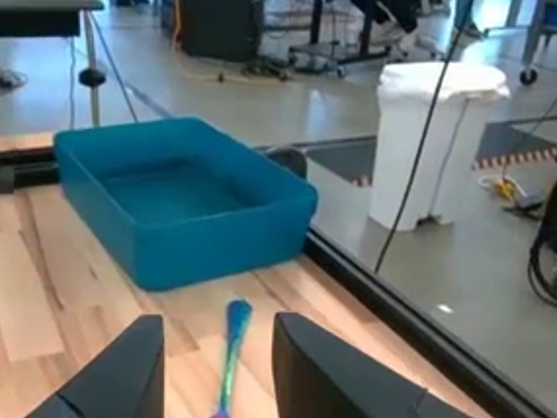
The estimated depth of the spot at <479, 157> from the camera is 348cm.
The estimated depth of the spot at <436, 417> from the camera is 7cm.
The estimated depth of the spot at <325, 227> from the camera is 253cm.
The estimated depth of the spot at <188, 125> from the camera is 78cm.
The estimated depth of the spot at <319, 118> from the camera is 378cm.
The estimated depth of the spot at <360, 188> from the camera is 291cm.
